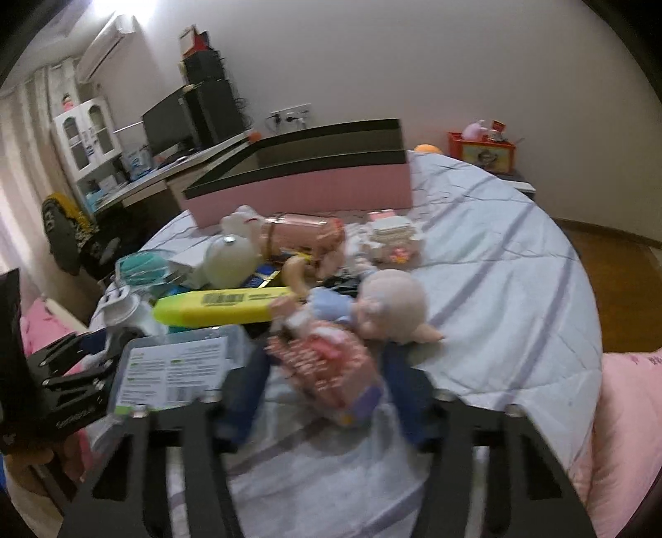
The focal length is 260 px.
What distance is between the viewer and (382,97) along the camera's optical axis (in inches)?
40.41

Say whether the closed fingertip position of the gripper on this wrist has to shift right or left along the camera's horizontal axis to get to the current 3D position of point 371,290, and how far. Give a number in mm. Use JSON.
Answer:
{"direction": "right", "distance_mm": 20}

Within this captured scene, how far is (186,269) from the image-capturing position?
7.24 inches

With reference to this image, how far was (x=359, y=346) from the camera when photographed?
0.095m

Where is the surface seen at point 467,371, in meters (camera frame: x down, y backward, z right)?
(0.043, -0.104, 0.069)

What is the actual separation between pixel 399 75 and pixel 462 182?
1.148m

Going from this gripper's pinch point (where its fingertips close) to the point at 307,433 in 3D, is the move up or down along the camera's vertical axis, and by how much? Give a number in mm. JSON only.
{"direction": "down", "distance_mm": 32}

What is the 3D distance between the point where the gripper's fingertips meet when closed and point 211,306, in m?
0.071

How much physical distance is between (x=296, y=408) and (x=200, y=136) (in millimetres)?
1400

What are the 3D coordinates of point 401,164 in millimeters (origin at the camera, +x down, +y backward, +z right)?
(-106, -203, 68)

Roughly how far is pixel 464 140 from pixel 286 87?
963 mm

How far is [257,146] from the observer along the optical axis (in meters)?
0.431

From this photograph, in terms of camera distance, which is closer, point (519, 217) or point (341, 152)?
point (519, 217)

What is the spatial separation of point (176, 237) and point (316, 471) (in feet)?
1.092

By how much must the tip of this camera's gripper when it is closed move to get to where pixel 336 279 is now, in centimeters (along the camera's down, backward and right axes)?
(-3.9, -3.3, 0.6)

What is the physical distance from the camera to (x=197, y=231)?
30.0 centimetres

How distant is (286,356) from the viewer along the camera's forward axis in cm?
9.6

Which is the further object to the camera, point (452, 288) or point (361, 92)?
point (361, 92)

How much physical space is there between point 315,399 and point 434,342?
68 millimetres

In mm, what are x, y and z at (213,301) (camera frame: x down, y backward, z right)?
(10, -142, -67)

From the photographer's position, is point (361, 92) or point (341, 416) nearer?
point (341, 416)

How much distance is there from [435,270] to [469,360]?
6.9cm

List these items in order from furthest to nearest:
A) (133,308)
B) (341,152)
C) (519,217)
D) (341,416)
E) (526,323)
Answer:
(341,152) > (519,217) > (133,308) > (526,323) > (341,416)

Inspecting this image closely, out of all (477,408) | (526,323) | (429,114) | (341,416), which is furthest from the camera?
(429,114)

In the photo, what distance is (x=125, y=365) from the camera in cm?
10.1

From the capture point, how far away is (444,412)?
0.218 feet

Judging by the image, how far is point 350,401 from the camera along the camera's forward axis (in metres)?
0.087
